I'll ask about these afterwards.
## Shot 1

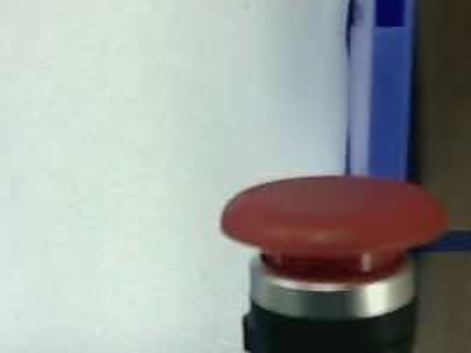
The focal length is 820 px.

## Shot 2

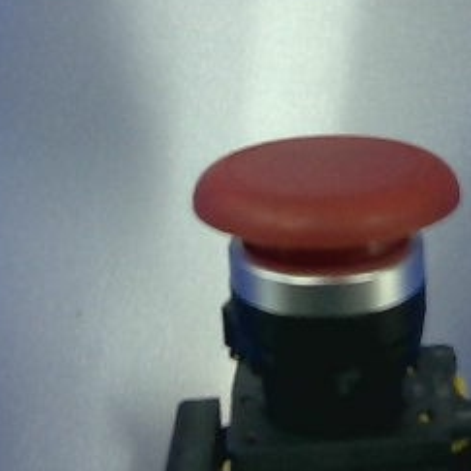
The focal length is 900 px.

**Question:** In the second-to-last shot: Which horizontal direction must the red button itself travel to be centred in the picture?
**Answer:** left

